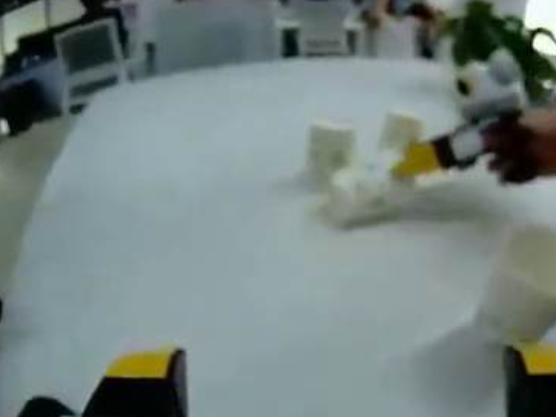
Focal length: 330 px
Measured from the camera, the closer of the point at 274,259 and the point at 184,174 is the point at 274,259.
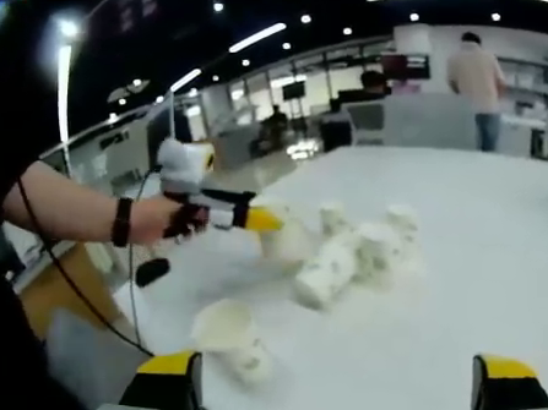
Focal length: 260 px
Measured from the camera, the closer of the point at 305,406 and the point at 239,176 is the point at 305,406.
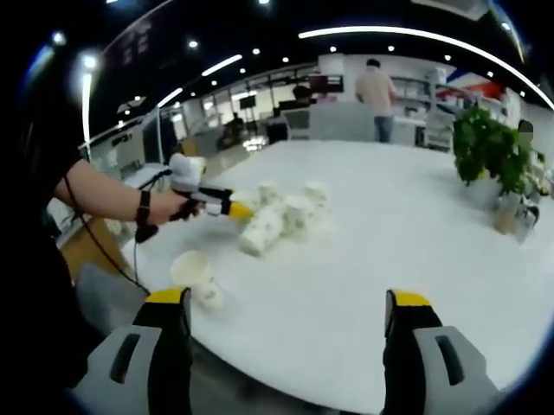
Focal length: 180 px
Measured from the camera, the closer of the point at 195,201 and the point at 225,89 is the point at 195,201.
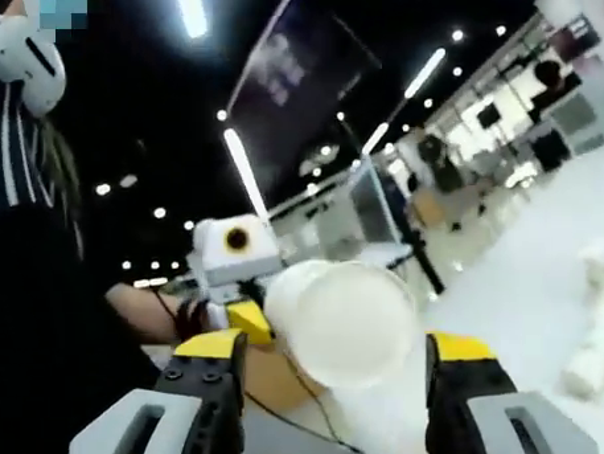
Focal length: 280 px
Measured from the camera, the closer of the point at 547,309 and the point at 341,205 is the point at 547,309.
